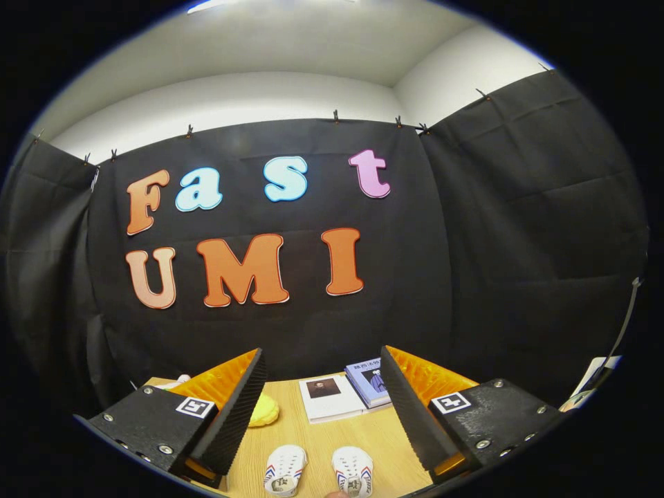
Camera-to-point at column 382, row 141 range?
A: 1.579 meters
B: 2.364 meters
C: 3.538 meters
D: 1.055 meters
D

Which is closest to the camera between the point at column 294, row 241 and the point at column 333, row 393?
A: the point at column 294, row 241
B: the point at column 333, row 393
B

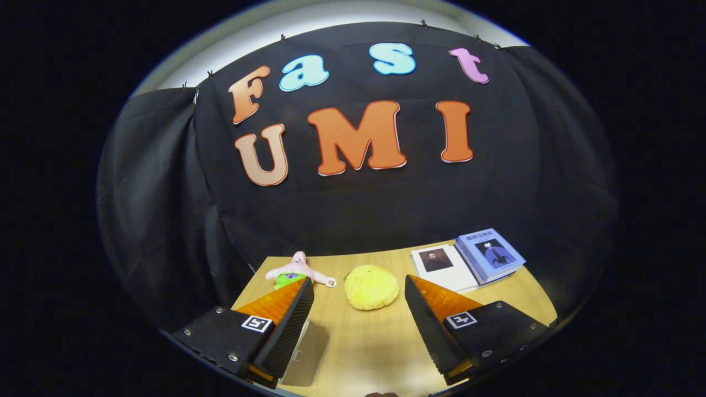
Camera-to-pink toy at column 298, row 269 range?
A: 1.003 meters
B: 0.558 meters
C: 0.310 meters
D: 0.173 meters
B

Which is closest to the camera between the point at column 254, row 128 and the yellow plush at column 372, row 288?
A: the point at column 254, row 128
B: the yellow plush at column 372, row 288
B

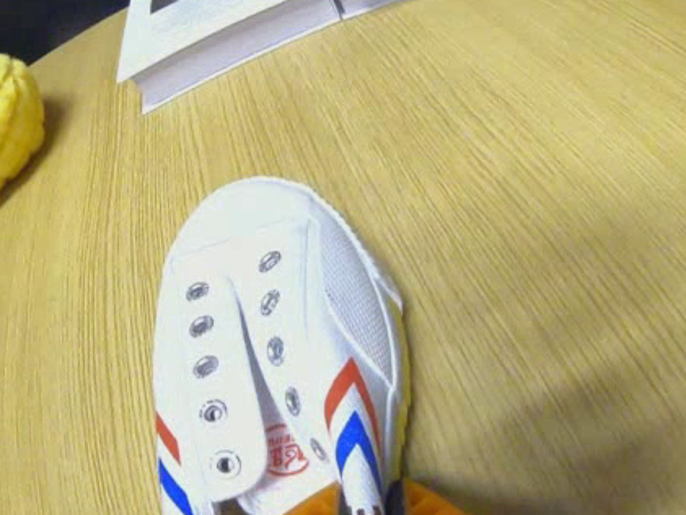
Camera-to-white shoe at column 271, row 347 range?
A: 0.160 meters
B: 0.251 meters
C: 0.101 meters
A

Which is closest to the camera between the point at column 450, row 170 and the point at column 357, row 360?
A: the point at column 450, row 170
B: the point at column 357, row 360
B

